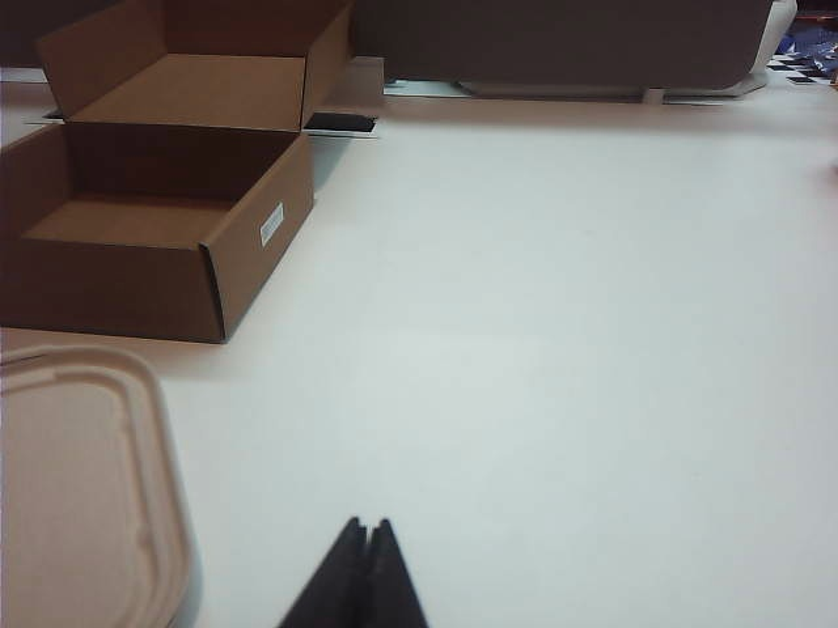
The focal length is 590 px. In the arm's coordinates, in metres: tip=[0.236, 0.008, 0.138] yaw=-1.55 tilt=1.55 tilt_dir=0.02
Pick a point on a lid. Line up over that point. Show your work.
Lid: pixel (79, 491)
Going straight down, the gripper lands: below the image
Offset right in the image ≈ -0.140 m
Offset up in the image ≈ 0.109 m
Image right, in the arm's axes = (cos(yaw), sin(yaw)) = (cos(-1.55), sin(-1.55)) = (0.021, -1.000)
Image up, in the arm's axes = (-sin(yaw), cos(yaw)) = (1.000, 0.021)
Move = offset right * image right + offset up * image up = -0.140 * (0.021, -1.000) + 0.109 * (1.000, 0.021) = (0.106, 0.142) m
Goal = tip + move = (0.236, 0.008) + (0.106, 0.142) = (0.342, 0.150) m
Length of the move = sqrt(0.106^2 + 0.142^2) = 0.177 m
Already lined up (within 0.02 m)? 0.177 >= 0.02, so no
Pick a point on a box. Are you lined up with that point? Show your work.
Box: pixel (157, 249)
Going straight down, the gripper lands: below the image
Offset right in the image ≈ -0.133 m
Offset up in the image ≈ 0.212 m
Image right, in the arm's axes = (cos(yaw), sin(yaw)) = (cos(-1.55), sin(-1.55)) = (0.021, -1.000)
Image up, in the arm's axes = (-sin(yaw), cos(yaw)) = (1.000, 0.021)
Move = offset right * image right + offset up * image up = -0.133 * (0.021, -1.000) + 0.212 * (1.000, 0.021) = (0.209, 0.137) m
Goal = tip + move = (0.236, 0.008) + (0.209, 0.137) = (0.445, 0.145) m
Length of the move = sqrt(0.209^2 + 0.137^2) = 0.250 m
Lined up (within 0.02 m)? 0.250 >= 0.02, so no
